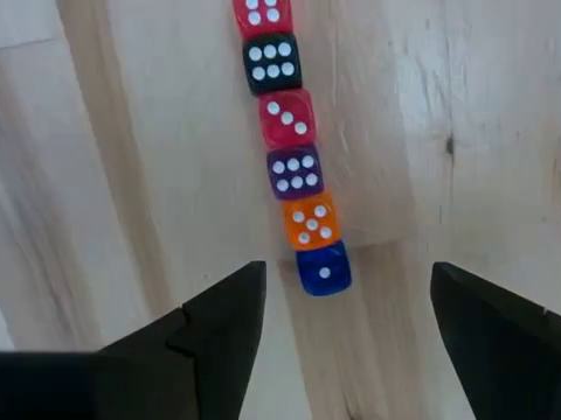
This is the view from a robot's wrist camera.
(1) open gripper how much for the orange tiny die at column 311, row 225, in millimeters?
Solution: About 13 millimeters.
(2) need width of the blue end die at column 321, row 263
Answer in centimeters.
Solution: About 1.3 centimeters.
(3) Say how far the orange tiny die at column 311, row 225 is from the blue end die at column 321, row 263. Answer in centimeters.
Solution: About 1.1 centimeters.
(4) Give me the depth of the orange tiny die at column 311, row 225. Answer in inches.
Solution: About 4.0 inches.
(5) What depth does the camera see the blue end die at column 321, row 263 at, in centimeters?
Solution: About 10.4 centimeters.
